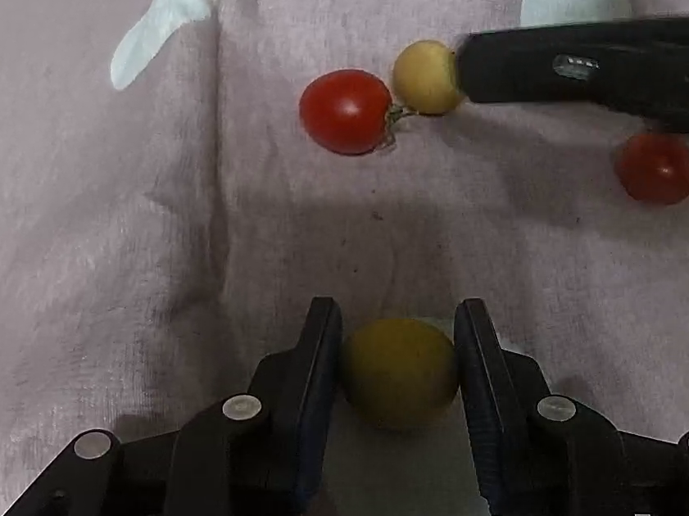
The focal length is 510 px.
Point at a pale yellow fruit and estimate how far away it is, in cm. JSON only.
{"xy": [426, 74], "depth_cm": 17.1}
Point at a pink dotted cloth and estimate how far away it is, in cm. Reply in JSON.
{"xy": [19, 132], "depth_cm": 14.8}
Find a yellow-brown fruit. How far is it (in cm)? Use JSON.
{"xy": [401, 373], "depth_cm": 10.0}
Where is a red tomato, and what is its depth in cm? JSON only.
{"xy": [346, 111], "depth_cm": 15.4}
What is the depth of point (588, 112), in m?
0.20
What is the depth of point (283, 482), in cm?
6.6
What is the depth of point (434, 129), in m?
0.18
